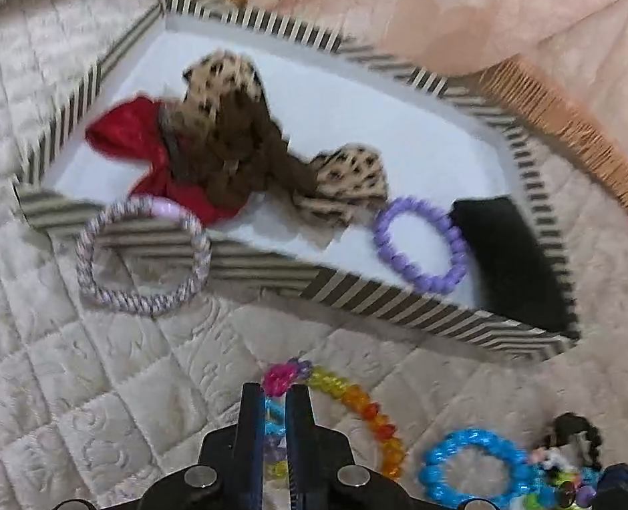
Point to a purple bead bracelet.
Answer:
[421, 244]

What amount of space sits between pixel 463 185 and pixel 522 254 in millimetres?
95

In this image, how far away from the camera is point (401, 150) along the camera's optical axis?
303mm

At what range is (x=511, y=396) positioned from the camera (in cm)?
22.3

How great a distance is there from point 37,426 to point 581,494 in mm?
291

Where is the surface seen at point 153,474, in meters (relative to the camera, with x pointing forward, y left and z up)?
(0.137, 0.062, -0.086)

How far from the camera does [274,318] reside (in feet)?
0.642

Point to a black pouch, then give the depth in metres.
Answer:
(511, 264), 0.233 metres

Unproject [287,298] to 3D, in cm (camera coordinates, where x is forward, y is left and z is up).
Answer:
(20.4, 1.3, -2.2)

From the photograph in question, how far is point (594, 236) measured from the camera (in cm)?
37.4

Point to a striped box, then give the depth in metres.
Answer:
[277,278], 0.187 metres

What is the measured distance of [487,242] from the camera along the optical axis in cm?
24.9

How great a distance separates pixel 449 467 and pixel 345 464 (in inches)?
5.24

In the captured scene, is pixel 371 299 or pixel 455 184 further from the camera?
pixel 455 184

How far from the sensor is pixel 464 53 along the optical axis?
0.363m

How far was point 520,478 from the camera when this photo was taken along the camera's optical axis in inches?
7.30

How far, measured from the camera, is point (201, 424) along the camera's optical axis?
6.14 inches

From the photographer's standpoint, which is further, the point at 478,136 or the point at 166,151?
the point at 478,136

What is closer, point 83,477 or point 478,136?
point 83,477

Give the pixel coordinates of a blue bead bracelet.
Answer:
(471, 464)

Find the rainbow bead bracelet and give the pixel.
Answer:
(369, 413)

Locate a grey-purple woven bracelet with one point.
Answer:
(143, 258)

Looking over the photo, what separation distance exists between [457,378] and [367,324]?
6.3 cm
